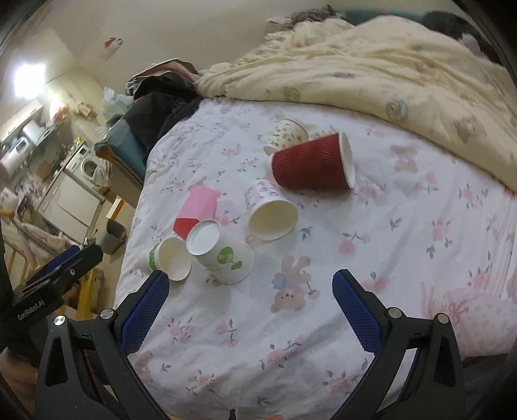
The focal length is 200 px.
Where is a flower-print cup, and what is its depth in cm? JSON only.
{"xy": [228, 257], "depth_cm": 24.5}
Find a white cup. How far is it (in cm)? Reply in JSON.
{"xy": [290, 133], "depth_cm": 34.0}
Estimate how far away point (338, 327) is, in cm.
17.5
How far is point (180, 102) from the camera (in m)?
0.987
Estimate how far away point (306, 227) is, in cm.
27.8
